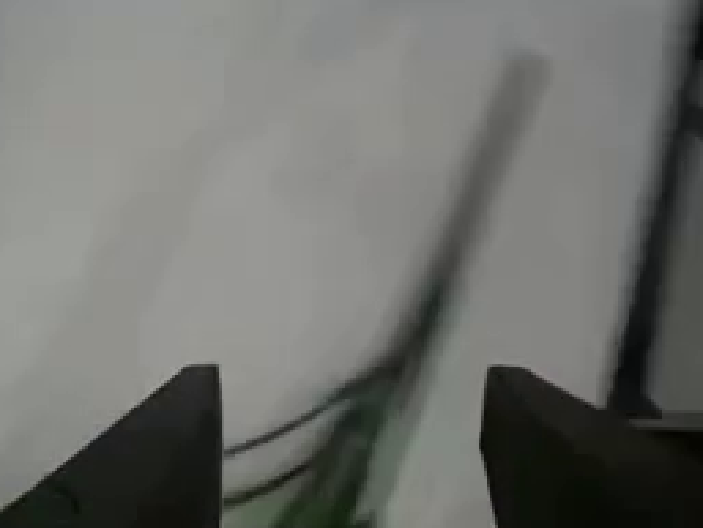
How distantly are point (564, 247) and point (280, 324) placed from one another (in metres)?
0.109

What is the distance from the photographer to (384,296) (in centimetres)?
24.8

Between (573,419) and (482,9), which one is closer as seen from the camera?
(573,419)

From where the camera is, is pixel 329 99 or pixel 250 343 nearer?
pixel 250 343

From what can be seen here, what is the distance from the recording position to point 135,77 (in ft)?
0.726

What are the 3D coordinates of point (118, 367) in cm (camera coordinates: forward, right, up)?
(20.2, -5.4, -2.4)

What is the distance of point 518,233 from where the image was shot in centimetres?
28.1

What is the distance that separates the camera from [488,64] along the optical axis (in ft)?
0.957

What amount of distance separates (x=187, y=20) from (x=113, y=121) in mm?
38

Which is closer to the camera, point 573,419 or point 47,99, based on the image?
point 573,419

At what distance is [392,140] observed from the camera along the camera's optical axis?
0.263 meters

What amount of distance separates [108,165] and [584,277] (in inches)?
6.24

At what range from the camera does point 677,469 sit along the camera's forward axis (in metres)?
0.078

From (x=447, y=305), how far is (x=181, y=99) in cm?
9.5

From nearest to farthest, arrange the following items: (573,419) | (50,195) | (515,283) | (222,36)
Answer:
(573,419) → (50,195) → (222,36) → (515,283)

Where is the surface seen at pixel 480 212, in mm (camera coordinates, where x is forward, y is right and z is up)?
(275, 39, 16)

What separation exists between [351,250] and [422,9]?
8.7 centimetres

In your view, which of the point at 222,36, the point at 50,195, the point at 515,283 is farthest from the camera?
the point at 515,283

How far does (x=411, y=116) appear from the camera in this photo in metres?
0.269

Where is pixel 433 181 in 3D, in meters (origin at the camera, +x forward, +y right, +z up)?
(0.268, 0.024, 0.025)

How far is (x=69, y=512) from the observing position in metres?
0.066

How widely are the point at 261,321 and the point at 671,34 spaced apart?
8.58 inches

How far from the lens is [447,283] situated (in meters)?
0.261
